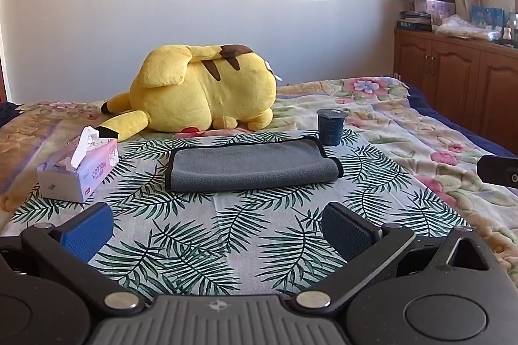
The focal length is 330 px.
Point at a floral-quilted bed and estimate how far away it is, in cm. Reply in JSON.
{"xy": [434, 133], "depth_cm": 75.1}
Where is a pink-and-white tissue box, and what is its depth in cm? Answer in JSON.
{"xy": [82, 172], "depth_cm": 46.8}
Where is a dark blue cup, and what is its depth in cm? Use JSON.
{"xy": [331, 127], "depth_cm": 65.5}
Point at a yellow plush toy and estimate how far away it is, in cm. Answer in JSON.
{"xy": [203, 89], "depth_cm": 82.0}
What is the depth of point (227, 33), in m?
1.78
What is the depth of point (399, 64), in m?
1.84
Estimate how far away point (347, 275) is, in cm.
6.7
